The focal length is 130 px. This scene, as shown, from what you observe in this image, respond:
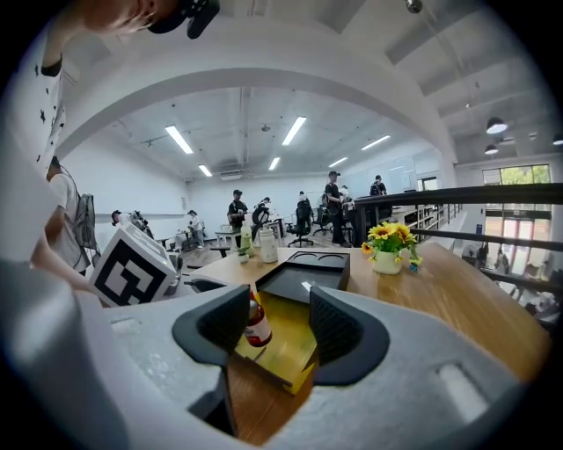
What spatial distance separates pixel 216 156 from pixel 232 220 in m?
3.101

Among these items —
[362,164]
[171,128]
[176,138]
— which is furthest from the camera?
[362,164]

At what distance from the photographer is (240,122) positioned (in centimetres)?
289.8

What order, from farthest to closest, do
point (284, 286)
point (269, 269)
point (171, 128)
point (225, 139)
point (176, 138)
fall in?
point (225, 139)
point (176, 138)
point (171, 128)
point (269, 269)
point (284, 286)

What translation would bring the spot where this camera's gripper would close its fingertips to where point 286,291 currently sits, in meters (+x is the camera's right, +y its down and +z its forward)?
(0.022, 0.112, 0.192)

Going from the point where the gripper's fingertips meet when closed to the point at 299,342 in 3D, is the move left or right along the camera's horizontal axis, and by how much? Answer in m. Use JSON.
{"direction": "right", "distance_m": 0.043}

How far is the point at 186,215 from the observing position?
532.3cm

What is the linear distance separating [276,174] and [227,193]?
2.319 m

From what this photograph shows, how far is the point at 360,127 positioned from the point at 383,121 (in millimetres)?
840

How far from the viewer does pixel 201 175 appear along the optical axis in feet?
17.250

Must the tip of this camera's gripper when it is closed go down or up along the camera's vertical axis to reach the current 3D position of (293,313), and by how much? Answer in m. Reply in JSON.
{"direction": "down", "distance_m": 0.161}

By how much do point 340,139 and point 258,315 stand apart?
19.877ft

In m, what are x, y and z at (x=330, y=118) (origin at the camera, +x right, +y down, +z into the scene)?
(1.502, -3.150, 3.250)

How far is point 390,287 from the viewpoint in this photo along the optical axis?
294 mm

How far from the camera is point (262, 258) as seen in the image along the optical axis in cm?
71.9

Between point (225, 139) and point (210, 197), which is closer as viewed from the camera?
point (225, 139)

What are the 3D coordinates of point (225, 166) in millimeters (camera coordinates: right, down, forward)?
(-2380, -2464, 5314)

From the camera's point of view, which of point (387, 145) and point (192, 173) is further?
point (192, 173)

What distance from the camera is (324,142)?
15.469ft

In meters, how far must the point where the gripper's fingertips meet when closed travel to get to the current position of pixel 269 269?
0.495

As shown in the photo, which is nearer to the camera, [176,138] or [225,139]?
[176,138]

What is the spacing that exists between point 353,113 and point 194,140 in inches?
183.91

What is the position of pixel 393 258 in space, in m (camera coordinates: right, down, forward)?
(0.358, 0.114, 0.338)

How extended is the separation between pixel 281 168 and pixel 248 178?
1518mm

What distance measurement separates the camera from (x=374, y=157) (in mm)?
4452

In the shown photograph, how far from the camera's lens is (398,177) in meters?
3.695

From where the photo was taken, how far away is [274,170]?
5.670m
